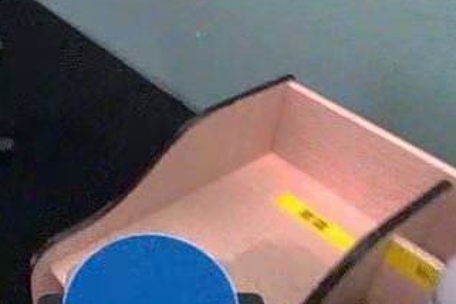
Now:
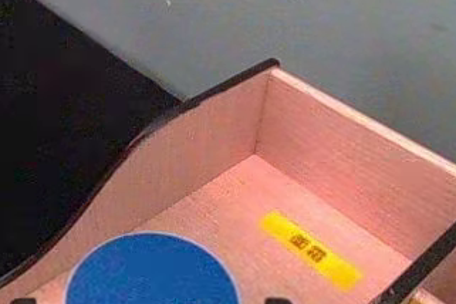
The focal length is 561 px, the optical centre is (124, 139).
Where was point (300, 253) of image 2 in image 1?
[307, 223]
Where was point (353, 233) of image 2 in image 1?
[349, 212]
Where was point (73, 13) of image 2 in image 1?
[109, 42]
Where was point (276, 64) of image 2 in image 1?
[292, 78]
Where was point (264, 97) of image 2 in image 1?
[282, 103]
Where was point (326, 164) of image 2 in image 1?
[329, 157]
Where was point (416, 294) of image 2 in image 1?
[394, 237]
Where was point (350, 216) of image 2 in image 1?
[347, 200]
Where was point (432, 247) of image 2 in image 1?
[407, 206]
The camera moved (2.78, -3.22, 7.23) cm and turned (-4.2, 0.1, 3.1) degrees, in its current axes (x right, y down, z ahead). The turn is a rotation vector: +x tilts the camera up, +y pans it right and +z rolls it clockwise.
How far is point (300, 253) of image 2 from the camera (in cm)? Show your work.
Match in image 1: (307, 223)
Lens distortion: small
Corrected for the turn = (307, 223) rotated by (4.2, -0.1, -3.1) degrees = (308, 171)
Disparity in y = 171 - 253 = -82 px
Pixels from centre = 171 - 139 = 32 px
Depth = (focal length · move down - pixels from centre · move ahead) / disparity = (561 · (-3.22) - 32 · 7.23) / (-82) = (-1806.42 - 231.36) / (-82) = -2037.78 / (-82) = 24.9 cm
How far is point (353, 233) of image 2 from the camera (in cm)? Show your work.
Match in image 1: (349, 212)
Lens distortion: small
Corrected for the turn = (349, 212) rotated by (4.2, -0.1, -3.1) degrees = (349, 158)
Disparity in y = 158 - 233 = -75 px
Pixels from centre = 158 - 139 = 19 px
Depth = (focal length · move down - pixels from centre · move ahead) / disparity = (561 · (-3.22) - 19 · 7.23) / (-75) = (-1806.42 - 137.37) / (-75) = -1943.79 / (-75) = 25.9 cm
